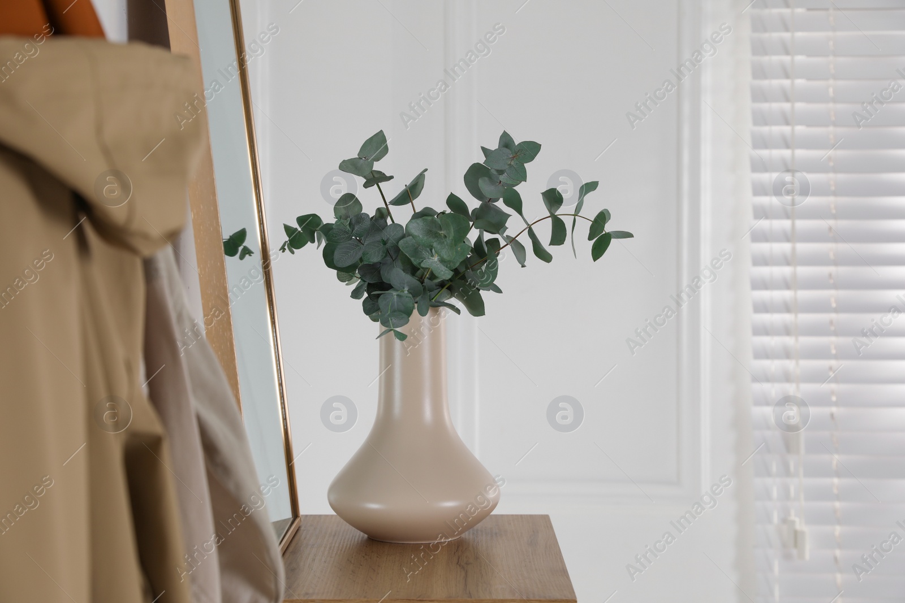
- Please tell me the depth of the beige ceramic vase at pixel <414, 451> as seen from the camera. Reply in plain English.
- Roughly 893 mm.
- Would the surface at <154, 281> be more than 820 mm from the camera in this shot? True or false?
- false
- Estimate the distance between the camera and the surface at <94, 83>. Reply in plain English.
- Close to 445 mm.
- I'd like the distance from the camera to the surface at <358, 237>. Reply in plain English.
- The camera is 874 mm from the surface at <358, 237>.
- Checking: how far is the surface at <107, 63> from my camera right now? Reply in plain English.
- Its depth is about 449 mm.
- Length of the straight line joining the beige ceramic vase at pixel <414, 451> and the surface at <154, 281>? Reply in plain English.
- It's about 453 mm.
